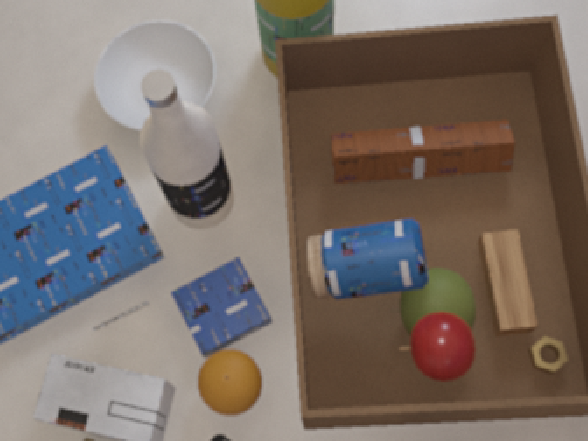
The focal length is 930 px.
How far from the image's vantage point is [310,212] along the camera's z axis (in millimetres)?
1065

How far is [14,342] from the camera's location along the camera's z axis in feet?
3.393

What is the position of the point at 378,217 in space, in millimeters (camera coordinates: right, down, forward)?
(95, -4, 1061)

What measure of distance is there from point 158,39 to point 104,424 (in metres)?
0.467

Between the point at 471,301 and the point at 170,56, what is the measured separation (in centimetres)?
46.6

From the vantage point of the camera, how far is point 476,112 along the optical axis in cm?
109.5

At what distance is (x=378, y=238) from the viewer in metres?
0.921

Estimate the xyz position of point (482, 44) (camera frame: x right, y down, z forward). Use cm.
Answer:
(20.7, -19.5, 103.6)

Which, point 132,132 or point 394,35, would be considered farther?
point 132,132

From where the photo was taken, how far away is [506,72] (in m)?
1.108

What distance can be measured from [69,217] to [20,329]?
0.136 m

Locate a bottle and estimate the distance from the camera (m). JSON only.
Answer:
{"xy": [184, 154], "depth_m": 0.874}

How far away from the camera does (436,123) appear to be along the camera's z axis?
3.586 feet

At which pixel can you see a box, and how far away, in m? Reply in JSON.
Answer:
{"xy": [422, 151], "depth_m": 1.027}

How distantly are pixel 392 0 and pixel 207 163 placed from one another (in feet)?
1.268

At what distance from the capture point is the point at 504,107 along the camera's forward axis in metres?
1.096

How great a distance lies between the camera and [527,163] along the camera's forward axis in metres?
1.074
